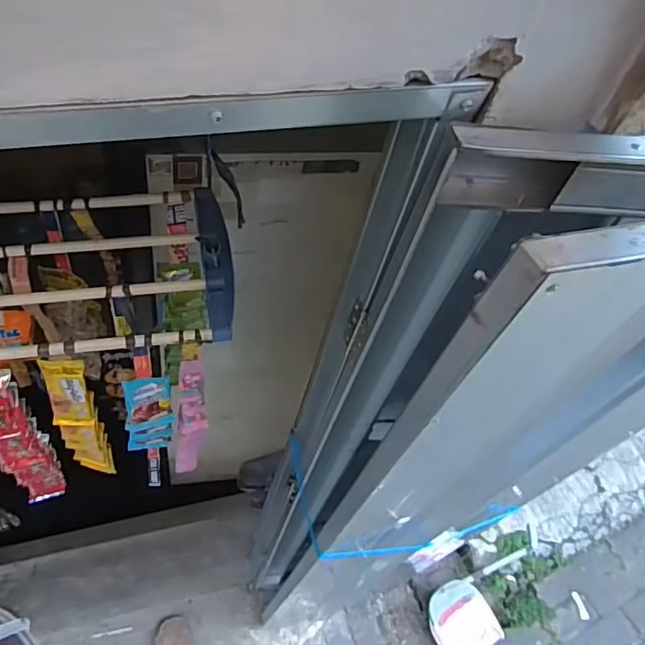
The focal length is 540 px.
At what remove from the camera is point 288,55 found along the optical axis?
380 millimetres

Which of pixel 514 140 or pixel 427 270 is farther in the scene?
pixel 427 270

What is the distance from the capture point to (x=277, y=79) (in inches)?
15.42

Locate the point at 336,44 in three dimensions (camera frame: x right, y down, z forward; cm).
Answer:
(0.8, -20.8, 39.2)

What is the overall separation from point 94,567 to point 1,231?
5.890ft

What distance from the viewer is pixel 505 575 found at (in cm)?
244.9

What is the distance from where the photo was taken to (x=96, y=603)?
6.648ft

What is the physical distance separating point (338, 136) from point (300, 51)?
617mm

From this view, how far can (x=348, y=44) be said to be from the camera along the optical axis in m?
0.396

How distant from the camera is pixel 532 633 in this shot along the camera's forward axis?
2380 mm

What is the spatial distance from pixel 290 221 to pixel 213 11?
784 millimetres

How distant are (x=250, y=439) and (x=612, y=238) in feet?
6.061

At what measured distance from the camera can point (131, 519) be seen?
2214 mm

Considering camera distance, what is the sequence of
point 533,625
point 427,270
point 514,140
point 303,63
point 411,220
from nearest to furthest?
point 303,63 < point 514,140 < point 411,220 < point 427,270 < point 533,625

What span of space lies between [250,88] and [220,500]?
2043 mm

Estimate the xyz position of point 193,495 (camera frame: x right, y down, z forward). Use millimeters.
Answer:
(-555, 713, 2221)

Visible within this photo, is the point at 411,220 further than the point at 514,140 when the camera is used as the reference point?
Yes

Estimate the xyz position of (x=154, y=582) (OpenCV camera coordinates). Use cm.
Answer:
(-67.5, 101.7, 210.1)

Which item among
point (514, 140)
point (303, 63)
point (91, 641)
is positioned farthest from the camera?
point (91, 641)

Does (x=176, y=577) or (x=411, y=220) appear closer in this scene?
(x=411, y=220)

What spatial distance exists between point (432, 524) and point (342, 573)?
4.271ft

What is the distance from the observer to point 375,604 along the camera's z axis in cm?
231.0

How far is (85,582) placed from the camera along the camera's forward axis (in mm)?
2054
